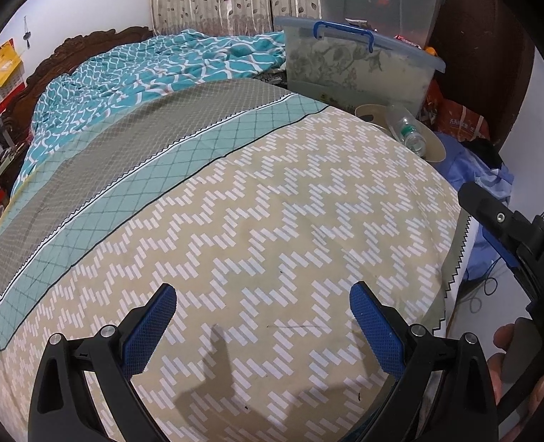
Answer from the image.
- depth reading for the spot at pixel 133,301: 0.144 m
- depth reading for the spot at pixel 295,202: 0.208 m
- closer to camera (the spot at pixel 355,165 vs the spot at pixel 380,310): The spot at pixel 380,310
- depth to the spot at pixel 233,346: 0.131 m
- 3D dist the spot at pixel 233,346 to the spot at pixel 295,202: 0.138 m
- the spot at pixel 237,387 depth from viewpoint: 0.113 m
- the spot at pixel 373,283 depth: 0.158 m
